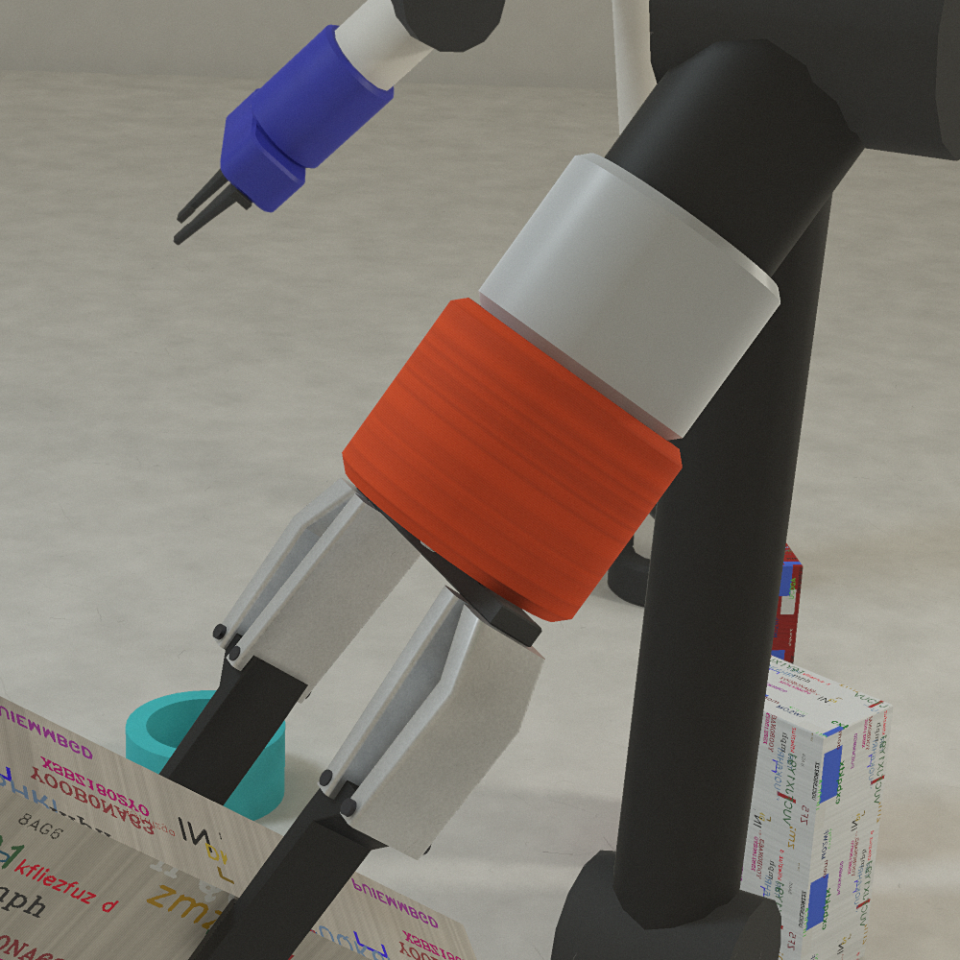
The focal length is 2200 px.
[request] So how far is the point at (597,391) from the point at (170,601), in feet? A rough figure will do. Digits only.
[reply] 4
[request] So how far is the point at (702,197) from the point at (900,422), in feet? A rough figure will do. Digits only.
[reply] 6
[request] So how far is the point at (393,305) from the point at (245,790), in feet? A rough figure will do. Digits only.
[reply] 4
[request] Depth estimate for the point at (393,305), please. (in feet) A rough figure will do. Digits only.
[reply] 8
[request] Is the point at (702,197) at less than 4 ft from the camera?
[reply] yes
